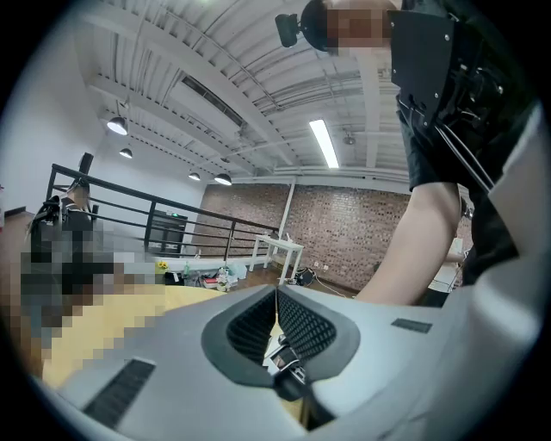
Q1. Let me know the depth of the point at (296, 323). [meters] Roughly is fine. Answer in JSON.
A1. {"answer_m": 0.08}

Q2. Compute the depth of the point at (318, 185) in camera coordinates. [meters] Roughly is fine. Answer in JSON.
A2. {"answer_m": 4.66}

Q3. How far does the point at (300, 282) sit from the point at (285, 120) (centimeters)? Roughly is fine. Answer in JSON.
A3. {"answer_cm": 450}

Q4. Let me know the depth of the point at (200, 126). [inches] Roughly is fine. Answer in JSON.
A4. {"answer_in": 128}

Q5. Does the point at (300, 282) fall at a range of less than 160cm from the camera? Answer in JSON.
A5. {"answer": false}

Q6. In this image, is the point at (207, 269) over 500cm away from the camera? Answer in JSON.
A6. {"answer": false}

